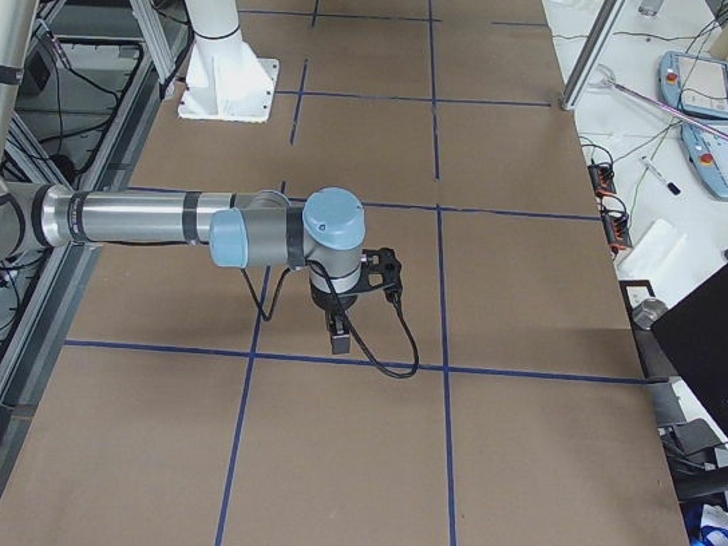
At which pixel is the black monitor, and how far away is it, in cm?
(719, 336), 82.6 cm
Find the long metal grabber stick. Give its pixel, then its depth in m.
(605, 76), 1.689 m
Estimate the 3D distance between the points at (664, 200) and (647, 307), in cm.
44.3
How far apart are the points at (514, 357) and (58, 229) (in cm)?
86.9
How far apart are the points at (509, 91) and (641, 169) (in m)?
0.45
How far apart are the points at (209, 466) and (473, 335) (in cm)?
57.8
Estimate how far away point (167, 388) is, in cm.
98.2
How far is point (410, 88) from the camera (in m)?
1.50
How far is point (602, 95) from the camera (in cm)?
163.1
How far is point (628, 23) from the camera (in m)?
1.86
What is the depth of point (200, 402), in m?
0.97
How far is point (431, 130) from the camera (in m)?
1.40
